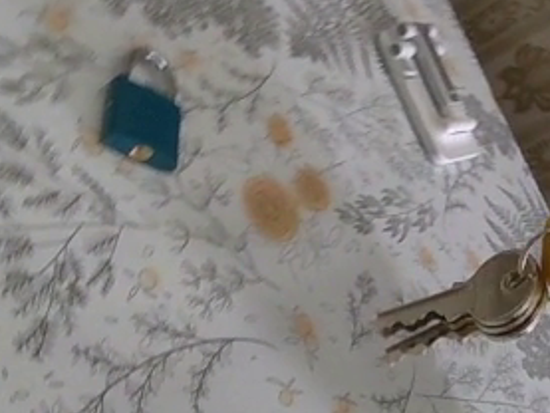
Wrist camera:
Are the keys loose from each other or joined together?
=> The keys are joined together on a ring.
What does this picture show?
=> A blue padlock, a white or silvery metal fitting and a bunch of keys lie on a pale surface patterned with grey foliage and orange spots.
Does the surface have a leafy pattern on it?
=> Yes, it does.
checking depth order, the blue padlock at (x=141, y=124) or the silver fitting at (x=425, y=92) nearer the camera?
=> blue padlock
